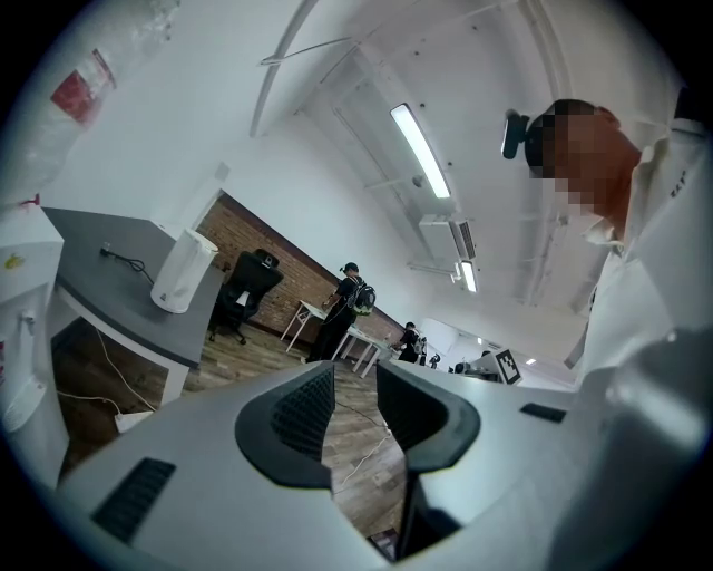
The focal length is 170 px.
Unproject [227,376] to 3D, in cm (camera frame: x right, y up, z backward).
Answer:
(-113.1, -82.8, -114.4)

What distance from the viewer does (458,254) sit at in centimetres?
267.3

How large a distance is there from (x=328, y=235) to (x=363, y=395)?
2662 mm

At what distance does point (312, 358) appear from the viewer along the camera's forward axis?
7.611 feet

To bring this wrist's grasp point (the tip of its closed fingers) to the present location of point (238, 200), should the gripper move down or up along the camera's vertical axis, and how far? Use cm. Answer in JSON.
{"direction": "up", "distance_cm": 112.8}

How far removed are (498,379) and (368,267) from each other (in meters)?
3.251

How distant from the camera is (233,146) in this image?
1.413 m

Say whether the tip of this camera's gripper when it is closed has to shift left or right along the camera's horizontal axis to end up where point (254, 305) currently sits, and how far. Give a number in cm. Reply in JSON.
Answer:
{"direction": "left", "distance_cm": 115.8}

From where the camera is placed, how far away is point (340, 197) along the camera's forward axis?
2717 millimetres

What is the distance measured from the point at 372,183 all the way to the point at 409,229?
4.049ft

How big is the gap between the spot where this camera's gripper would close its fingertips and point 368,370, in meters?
3.543

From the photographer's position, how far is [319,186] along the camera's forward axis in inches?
96.47

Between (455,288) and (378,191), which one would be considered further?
(455,288)

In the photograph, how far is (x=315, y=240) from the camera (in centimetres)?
263.1

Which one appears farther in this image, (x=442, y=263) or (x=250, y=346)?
(x=442, y=263)

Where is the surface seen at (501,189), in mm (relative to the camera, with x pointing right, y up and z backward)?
(2061, 1325, -1766)

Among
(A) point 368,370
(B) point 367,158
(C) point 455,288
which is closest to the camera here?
(B) point 367,158

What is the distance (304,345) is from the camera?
2.797m

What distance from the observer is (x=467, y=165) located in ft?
5.923

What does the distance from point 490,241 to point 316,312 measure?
11.131 ft

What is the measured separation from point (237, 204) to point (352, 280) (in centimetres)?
188.4

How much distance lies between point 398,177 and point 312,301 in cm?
260.3

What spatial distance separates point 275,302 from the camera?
2488 millimetres

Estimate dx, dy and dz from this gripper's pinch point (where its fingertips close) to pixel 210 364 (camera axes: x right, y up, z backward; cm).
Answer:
(-131.0, -67.6, -101.0)

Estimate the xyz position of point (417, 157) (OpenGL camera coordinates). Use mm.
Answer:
(692, 1429, -1614)

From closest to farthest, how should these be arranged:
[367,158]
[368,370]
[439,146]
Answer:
[439,146]
[367,158]
[368,370]

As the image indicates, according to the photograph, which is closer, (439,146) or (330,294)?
(439,146)
